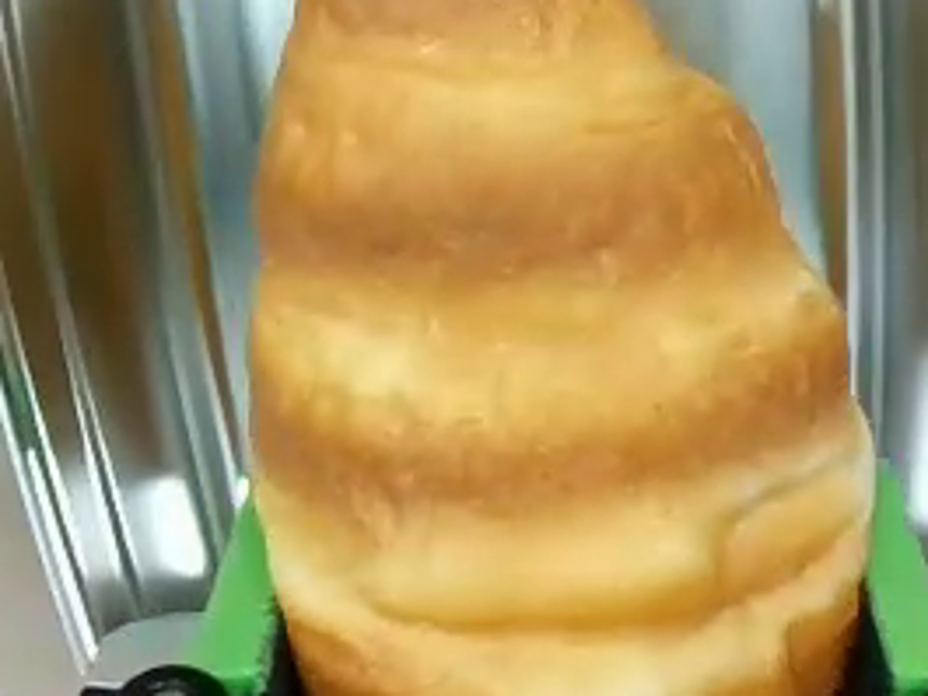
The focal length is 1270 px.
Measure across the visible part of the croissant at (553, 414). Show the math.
Actual size ~ 5.5 cm
Endpoints: (253, 414), (859, 414)
Size in pixels = 859 - 253 = 606 px
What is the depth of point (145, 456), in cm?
18.0
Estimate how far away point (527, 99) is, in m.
0.103
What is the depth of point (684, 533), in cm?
10.1
